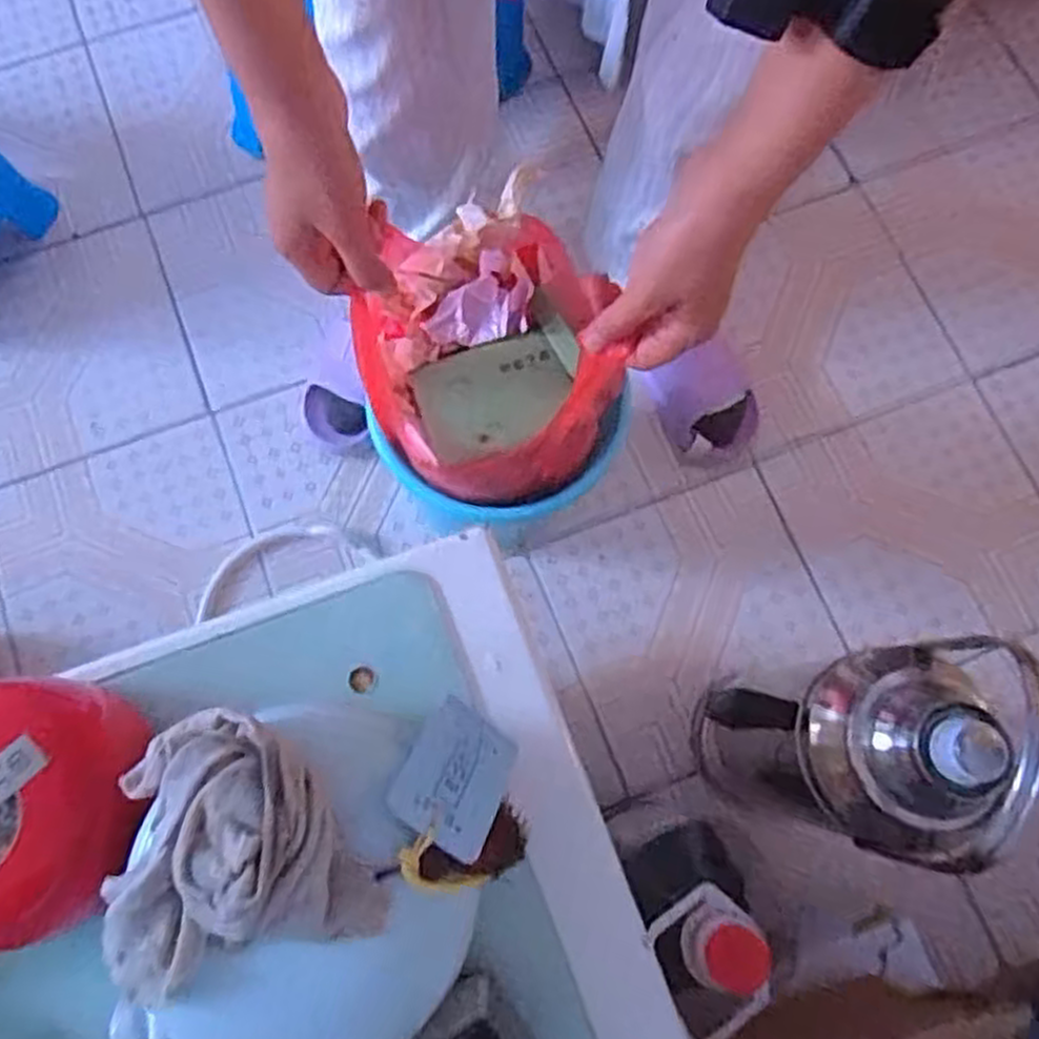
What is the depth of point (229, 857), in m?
0.334
